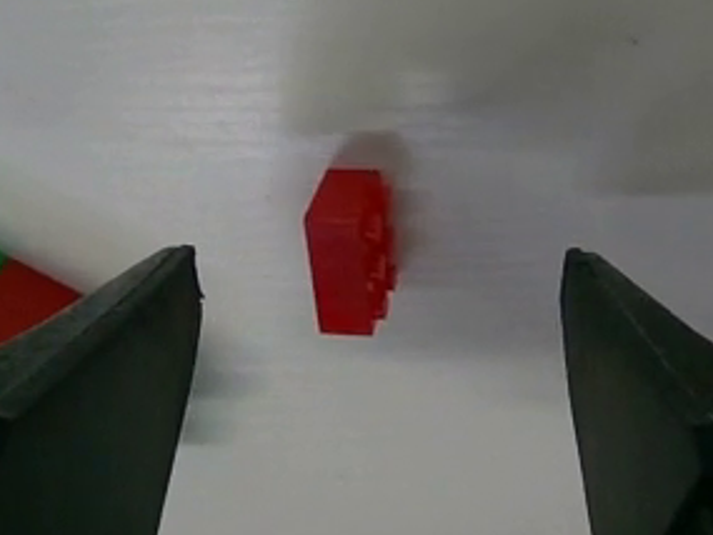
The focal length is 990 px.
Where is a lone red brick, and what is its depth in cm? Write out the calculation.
Pixel: (351, 248)
Edges: (351, 168), (351, 333)
Apparent size = 333 - 168 = 165 px
Actual size ≈ 2.8 cm
Depth = focal length × actual size / apparent size = 990 × 2.8 / 165 = 16.8 cm
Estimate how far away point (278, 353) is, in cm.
19.3
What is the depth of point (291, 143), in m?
0.17
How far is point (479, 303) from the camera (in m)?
0.18
